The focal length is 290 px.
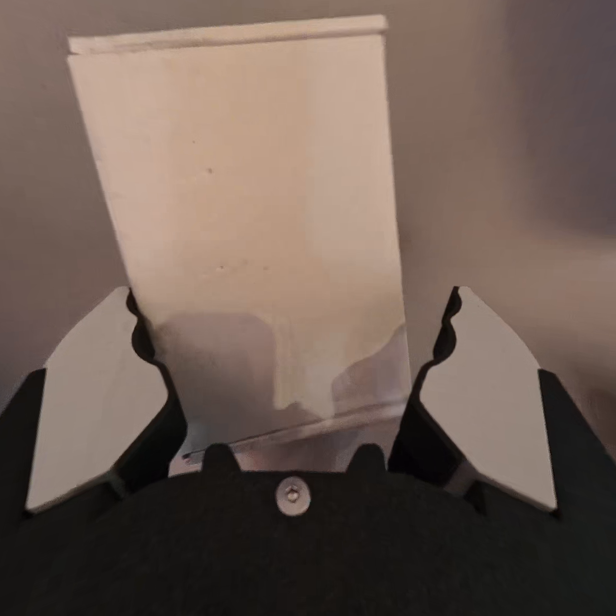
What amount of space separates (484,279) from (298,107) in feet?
0.52

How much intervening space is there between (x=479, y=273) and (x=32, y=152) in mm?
252

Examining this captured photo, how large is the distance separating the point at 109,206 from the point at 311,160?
0.07 m

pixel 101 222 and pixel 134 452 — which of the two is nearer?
pixel 134 452

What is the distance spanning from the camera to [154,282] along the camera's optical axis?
100 millimetres

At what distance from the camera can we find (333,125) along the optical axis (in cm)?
10.1

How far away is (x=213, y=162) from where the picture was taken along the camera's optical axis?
9.5 cm

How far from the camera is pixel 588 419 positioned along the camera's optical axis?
0.24 m

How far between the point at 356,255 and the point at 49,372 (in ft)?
0.34

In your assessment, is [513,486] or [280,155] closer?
[513,486]

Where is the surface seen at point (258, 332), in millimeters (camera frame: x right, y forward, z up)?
(-19, 112, -9)

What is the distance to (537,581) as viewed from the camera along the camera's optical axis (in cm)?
4.4

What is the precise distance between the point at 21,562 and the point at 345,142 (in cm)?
12.9

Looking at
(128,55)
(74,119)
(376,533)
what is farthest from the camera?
(74,119)

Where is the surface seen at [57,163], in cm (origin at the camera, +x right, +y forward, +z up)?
(-12.0, 13.1, 7.0)

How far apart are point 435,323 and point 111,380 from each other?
17.8 cm

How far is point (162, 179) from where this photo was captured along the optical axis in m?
0.09

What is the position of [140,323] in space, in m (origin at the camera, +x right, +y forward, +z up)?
(-0.056, 0.094, -0.005)

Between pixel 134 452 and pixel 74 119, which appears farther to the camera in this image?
pixel 74 119

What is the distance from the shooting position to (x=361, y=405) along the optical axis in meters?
0.13

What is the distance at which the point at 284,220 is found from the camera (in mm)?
104

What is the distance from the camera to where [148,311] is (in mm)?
103

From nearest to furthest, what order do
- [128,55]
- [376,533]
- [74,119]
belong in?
[376,533] → [128,55] → [74,119]
